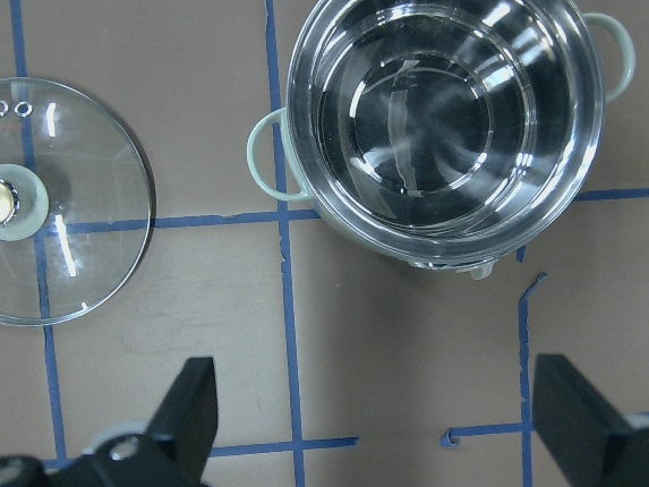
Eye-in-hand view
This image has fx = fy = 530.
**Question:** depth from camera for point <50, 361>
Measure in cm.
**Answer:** Close to 53.3 centimeters.

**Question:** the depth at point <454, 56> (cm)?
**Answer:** About 46.6 centimeters from the camera.

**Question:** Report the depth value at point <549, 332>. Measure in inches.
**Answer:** Maybe 21.5 inches.

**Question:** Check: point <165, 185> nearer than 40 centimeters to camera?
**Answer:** no

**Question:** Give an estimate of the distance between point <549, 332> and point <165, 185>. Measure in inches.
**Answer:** About 16.4 inches apart.

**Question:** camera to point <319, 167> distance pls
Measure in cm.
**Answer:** 39.6 centimeters from the camera.

